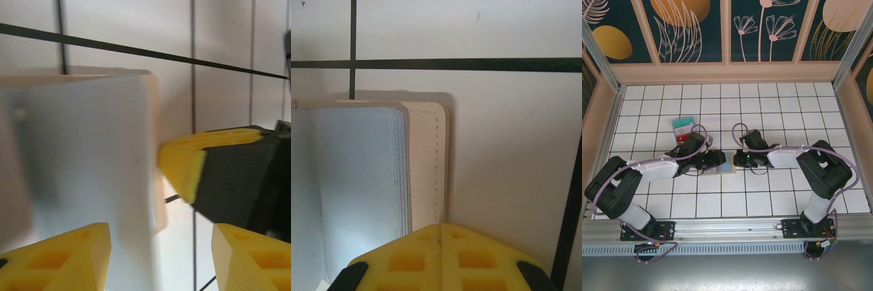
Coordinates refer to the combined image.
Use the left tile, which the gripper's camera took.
- What's farther from the viewpoint: the spot at (78,233) or the card holder at (86,158)?
= card holder at (86,158)
- What's farther from the viewpoint: the spot at (195,85) or the spot at (63,62)?
= spot at (195,85)
- What's farther from the viewpoint: the spot at (12,168) or the spot at (120,137)?
= spot at (120,137)
- How far off is the spot at (268,203) from whoever took this picture? Use millimetres.
= 127
- Determine whether the spot at (70,180) is positioned at a distance of less than 50 millimeters from the camera. Reply YES or NO.
= NO
- Estimate the distance that separates the spot at (120,137) and the spot at (78,233). Use millimetres.
= 59
